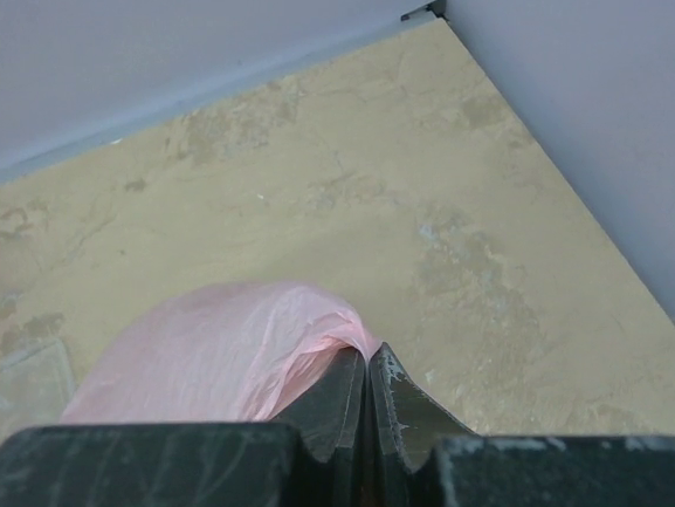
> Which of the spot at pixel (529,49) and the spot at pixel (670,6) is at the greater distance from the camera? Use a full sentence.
Of the spot at pixel (529,49) and the spot at pixel (670,6), the more distant from the viewpoint is the spot at pixel (529,49).
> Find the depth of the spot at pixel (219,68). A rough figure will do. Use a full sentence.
Relative to the camera, the spot at pixel (219,68) sits at a depth of 592 mm.
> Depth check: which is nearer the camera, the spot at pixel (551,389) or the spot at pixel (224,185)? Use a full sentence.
In the comparison between the spot at pixel (551,389) and the spot at pixel (224,185), the closer to the camera is the spot at pixel (551,389).
